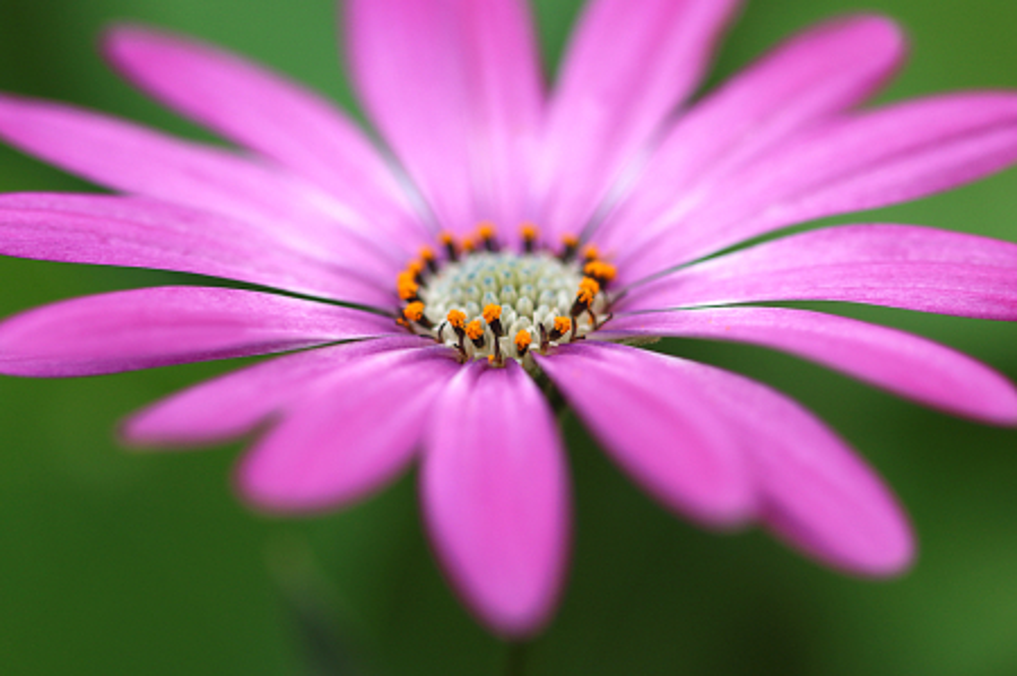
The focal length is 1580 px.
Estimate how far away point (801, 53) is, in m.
0.100
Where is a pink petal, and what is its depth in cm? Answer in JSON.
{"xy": [261, 116], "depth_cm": 10.4}
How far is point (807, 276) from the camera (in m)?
0.089
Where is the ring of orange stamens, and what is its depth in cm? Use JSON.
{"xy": [505, 295], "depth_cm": 10.0}
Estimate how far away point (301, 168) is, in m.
0.103
